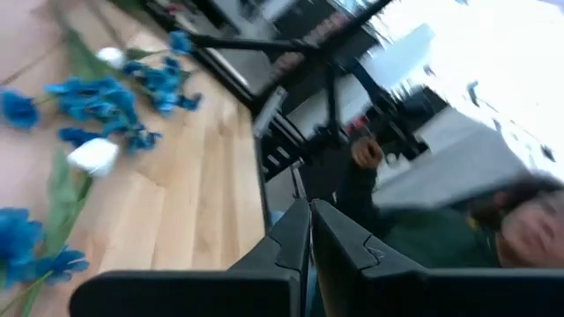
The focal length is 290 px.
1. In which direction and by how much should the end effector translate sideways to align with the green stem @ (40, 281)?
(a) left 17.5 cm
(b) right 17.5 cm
a
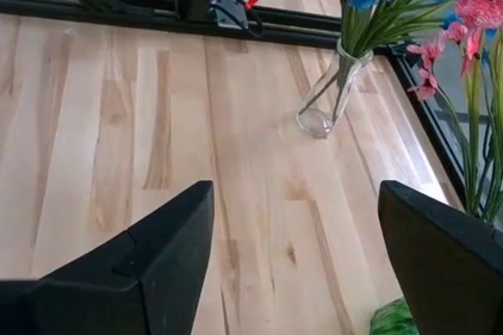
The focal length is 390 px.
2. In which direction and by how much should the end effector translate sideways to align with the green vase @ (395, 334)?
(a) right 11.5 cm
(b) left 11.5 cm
a
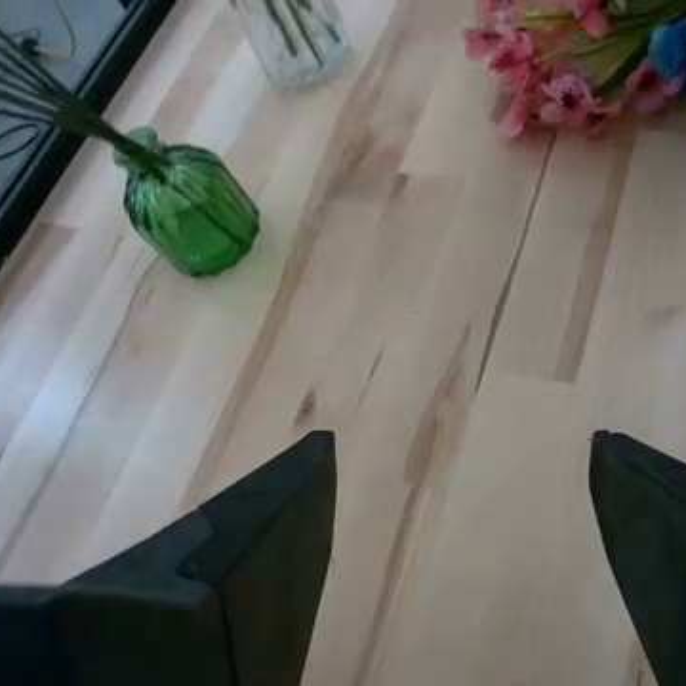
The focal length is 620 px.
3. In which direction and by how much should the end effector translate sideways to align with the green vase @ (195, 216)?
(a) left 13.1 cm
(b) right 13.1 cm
a
